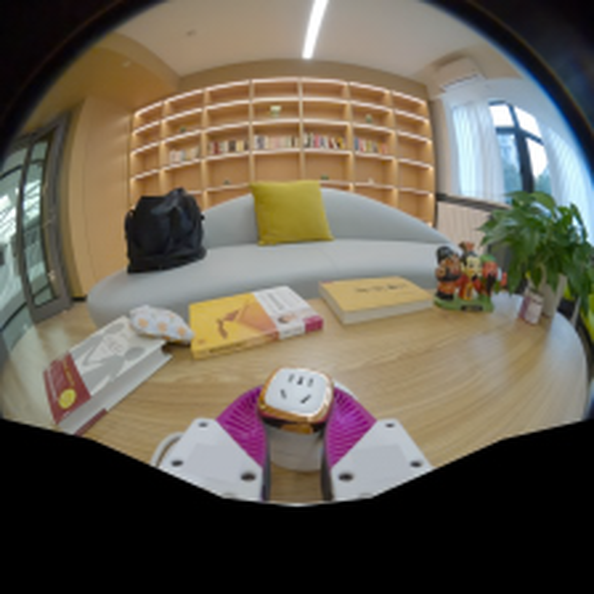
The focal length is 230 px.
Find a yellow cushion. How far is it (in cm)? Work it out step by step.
Position in the image: (293, 213)
Edge pixels: (255, 214), (324, 208)
Size in the image = √((324 − 255)² + (214 − 208)²) = 69 px
Real size ≈ 37.3 cm
Depth = focal length × real size / size in the image = 230 × 37.3 / 69 = 124.3 cm
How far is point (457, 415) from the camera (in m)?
0.181
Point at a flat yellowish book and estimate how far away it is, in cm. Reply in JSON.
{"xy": [377, 298], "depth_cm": 40.0}
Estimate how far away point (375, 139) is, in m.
2.340
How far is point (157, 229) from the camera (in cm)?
74.4
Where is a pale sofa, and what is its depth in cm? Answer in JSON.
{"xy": [372, 255], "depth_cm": 97.0}
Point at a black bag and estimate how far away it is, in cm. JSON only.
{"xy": [163, 229], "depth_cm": 76.2}
